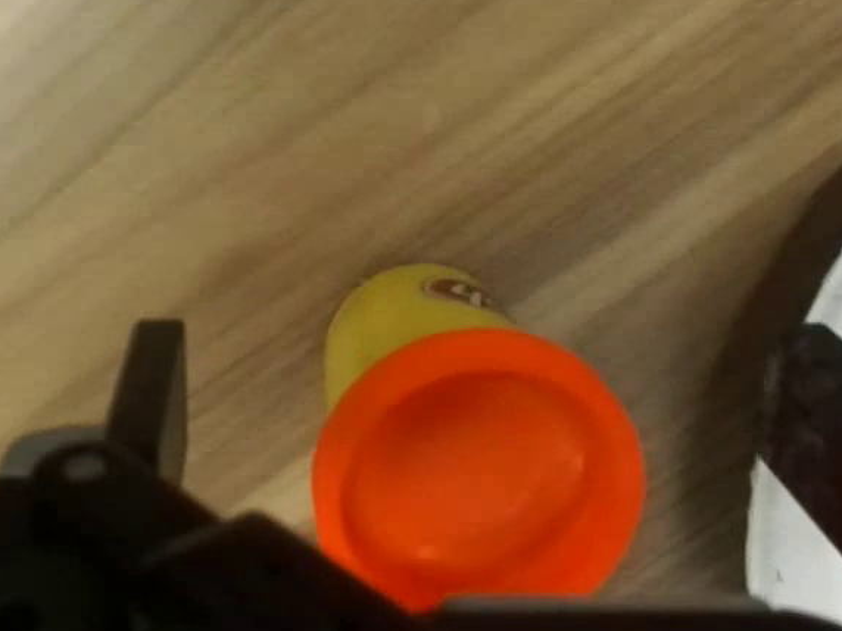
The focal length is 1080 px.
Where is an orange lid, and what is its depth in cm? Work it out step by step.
Pixel: (474, 471)
Opposite edges: (312, 482), (639, 450)
Span in the image = √((639 - 312)² + (482 - 450)²) = 329 px
Physical span ≈ 5.0 cm
Distance = focal length · physical span / span in the image = 1080 · 5.0 / 329 = 16.4 cm
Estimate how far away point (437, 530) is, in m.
0.169
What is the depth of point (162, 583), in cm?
9.2
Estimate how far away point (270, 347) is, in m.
0.214
